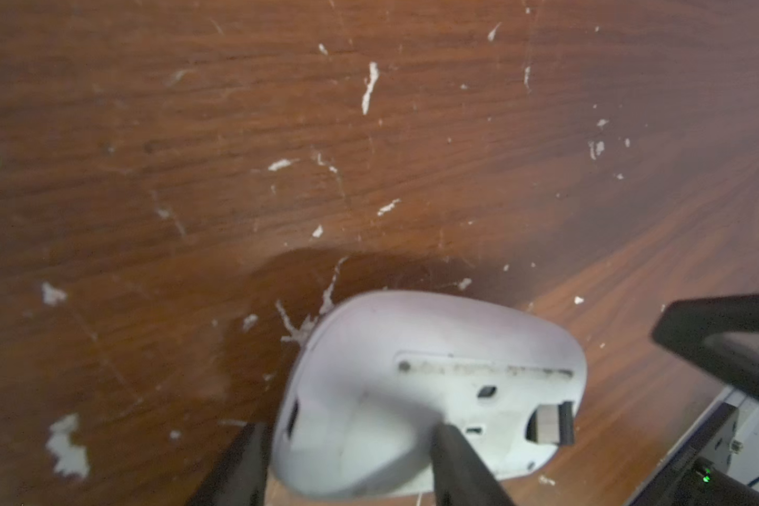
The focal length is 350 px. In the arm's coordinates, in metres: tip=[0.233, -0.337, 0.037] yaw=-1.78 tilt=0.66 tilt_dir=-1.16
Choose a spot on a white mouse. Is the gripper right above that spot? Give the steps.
White mouse: pixel (408, 362)
Spot straight below the gripper: (344, 422)
Gap right in the picture ≈ 0.012 m
Gap up in the picture ≈ 0.018 m
Picture right, in the arm's axes = (cos(yaw), sin(yaw)) = (cos(-1.78), sin(-1.78)) = (-0.208, -0.978)
Picture up, in the arm's axes = (-sin(yaw), cos(yaw)) = (0.978, -0.208)
Move = gap right × picture right + gap up × picture up = 0.012 × (-0.208, -0.978) + 0.018 × (0.978, -0.208) = (0.015, -0.015) m
New position = tip + move = (0.233, -0.337) + (0.015, -0.015) = (0.248, -0.352) m
Distance to move = √(0.015² + (-0.015)²) = 0.021 m
Lined up (within 0.02 m)? 0.021 ≥ 0.02, so no
